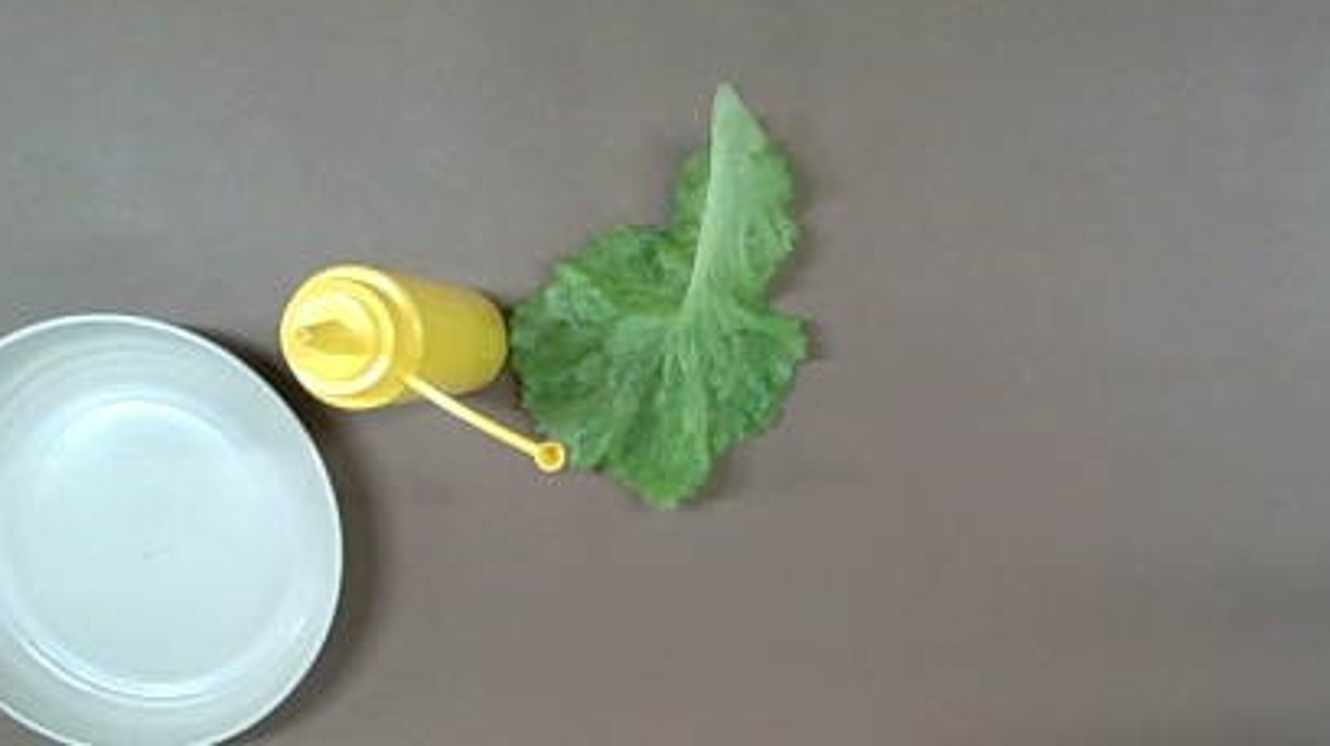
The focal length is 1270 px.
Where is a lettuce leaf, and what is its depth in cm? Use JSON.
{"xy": [653, 350], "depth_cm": 54.1}
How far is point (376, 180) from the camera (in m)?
0.549
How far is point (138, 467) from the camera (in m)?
0.564
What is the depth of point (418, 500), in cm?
57.2
